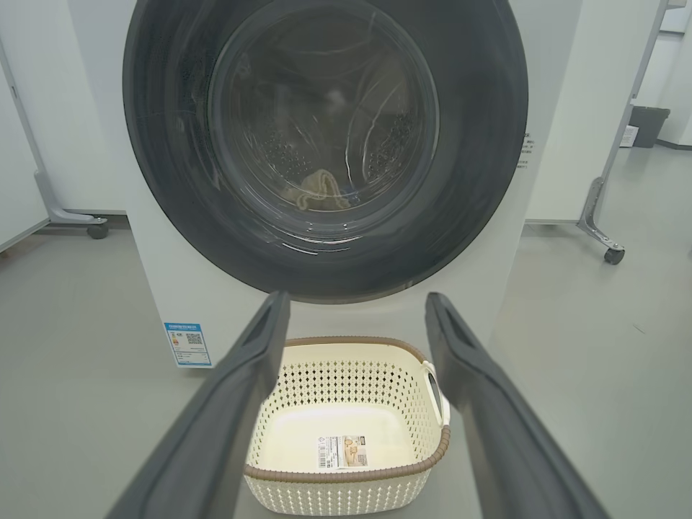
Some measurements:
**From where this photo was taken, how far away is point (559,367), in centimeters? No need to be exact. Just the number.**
73

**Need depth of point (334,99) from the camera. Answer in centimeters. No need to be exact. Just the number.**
49

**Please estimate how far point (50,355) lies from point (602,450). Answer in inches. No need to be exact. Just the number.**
43

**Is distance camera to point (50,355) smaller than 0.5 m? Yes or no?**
No.

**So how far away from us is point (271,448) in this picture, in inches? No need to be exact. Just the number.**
23

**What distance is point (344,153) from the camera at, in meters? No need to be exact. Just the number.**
0.55

